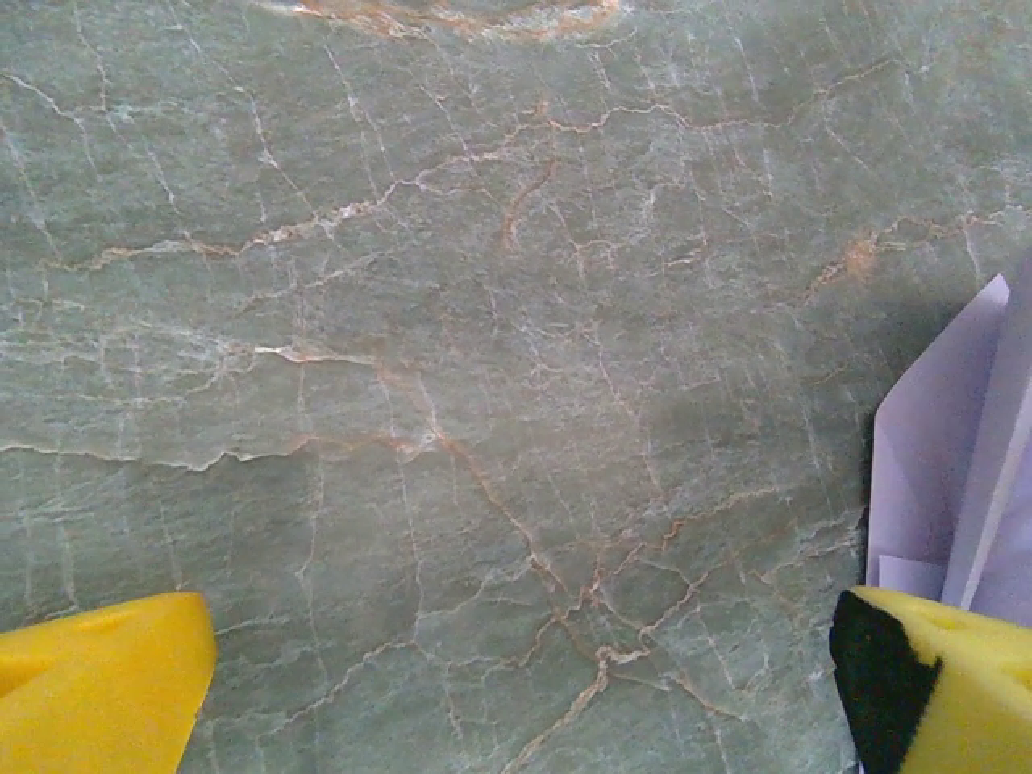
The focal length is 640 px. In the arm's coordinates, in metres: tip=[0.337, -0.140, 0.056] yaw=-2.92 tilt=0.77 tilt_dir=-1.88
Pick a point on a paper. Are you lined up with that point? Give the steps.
Paper: pixel (952, 476)
Where the gripper would land, going straight down: (425, 591)
Gap right in the image ≈ 0.177 m
Gap up in the image ≈ 0.027 m
Image right, in the arm's axes = (cos(yaw), sin(yaw)) = (cos(-2.92), sin(-2.92)) = (-0.976, -0.220)
Image up, in the arm's axes = (-sin(yaw), cos(yaw)) = (0.220, -0.976)
Move = gap right × image right + gap up × image up = 0.177 × (-0.976, -0.220) + 0.027 × (0.220, -0.976) = (-0.167, -0.065) m
Goal = tip + move = (0.337, -0.140) + (-0.167, -0.065) = (0.170, -0.205) m
Length of the move = √((-0.167)² + (-0.065)²) = 0.179 m
Lined up (within 0.02 m)? 0.179 ≥ 0.02, so no
